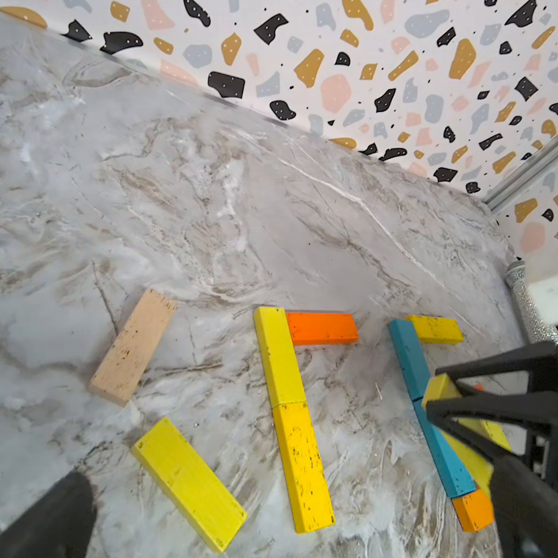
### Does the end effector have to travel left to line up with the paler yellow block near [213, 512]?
Yes.

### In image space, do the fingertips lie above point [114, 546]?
Yes.

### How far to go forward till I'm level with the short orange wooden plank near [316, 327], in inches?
10 inches along the approach axis.

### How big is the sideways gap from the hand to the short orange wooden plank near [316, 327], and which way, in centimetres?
It's 4 centimetres to the right.

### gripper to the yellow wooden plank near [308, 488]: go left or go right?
Right, as far as I can tell.

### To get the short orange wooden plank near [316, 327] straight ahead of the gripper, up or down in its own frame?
Move the gripper down.

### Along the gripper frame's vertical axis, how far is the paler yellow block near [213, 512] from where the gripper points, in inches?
Go 7 inches down.

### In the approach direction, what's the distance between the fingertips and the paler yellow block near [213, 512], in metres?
0.10 metres from the fingertips.

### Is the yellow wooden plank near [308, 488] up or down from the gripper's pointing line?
It's down in the gripper's frame.

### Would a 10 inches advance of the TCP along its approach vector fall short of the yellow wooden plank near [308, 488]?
No.

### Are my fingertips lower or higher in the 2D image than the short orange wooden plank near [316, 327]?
In the 2D image, the fingertips appear lower than the short orange wooden plank near [316, 327].

